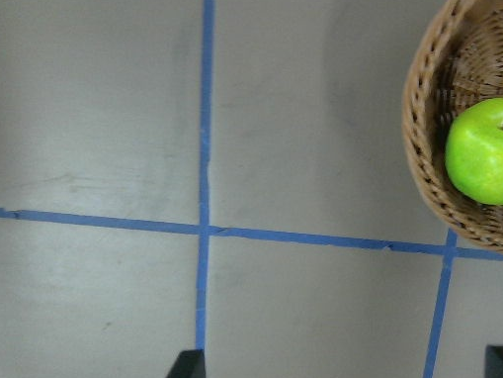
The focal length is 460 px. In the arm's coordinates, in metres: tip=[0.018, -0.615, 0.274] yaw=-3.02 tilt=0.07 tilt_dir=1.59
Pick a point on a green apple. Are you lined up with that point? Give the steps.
Green apple: pixel (500, 151)
Going straight down, the gripper lands at: (323, 201)
Offset right in the picture ~ 0.127 m
Offset up in the picture ~ 0.051 m
Picture right, in the arm's axes = (cos(yaw), sin(yaw)) = (cos(-3.02), sin(-3.02)) = (-0.993, -0.121)
Picture up, in the arm's axes = (-sin(yaw), cos(yaw)) = (0.121, -0.993)
Move = offset right * picture right + offset up * picture up = 0.127 * (-0.993, -0.121) + 0.051 * (0.121, -0.993) = (-0.120, -0.066) m
Target = tip + move = (0.018, -0.615) + (-0.120, -0.066) = (-0.102, -0.681) m
Distance to move = sqrt((-0.120)**2 + (-0.066)**2) = 0.137 m
Lined up (within 0.02 m)? 0.137 >= 0.02, so no
